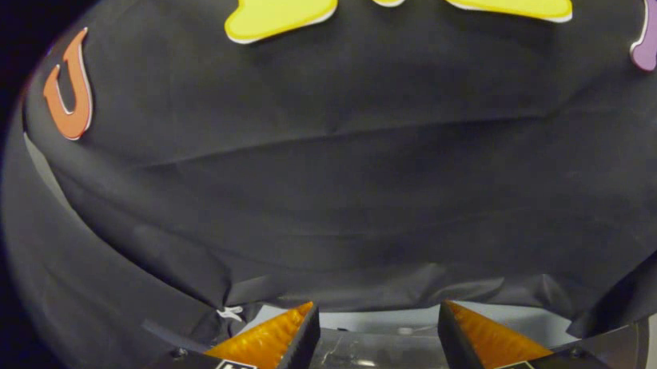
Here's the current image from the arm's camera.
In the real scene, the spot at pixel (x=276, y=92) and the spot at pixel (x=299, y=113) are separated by 0.05 m, point to point.
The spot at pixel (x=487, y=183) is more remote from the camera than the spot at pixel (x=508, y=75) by 0.15 m.
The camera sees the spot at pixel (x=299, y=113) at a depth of 0.33 m.
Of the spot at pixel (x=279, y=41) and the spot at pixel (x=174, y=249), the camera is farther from the spot at pixel (x=174, y=249).
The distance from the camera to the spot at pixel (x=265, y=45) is 0.26 m.
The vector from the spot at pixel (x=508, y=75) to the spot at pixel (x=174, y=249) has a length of 1.08 m.
